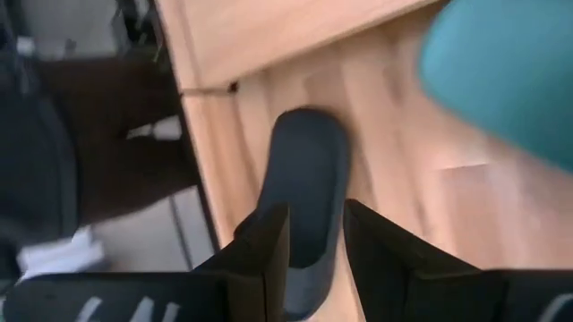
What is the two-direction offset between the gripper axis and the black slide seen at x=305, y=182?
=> You'd move 2 mm right and 60 mm down.
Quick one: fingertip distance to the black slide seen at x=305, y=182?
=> 167 mm in a straight line.
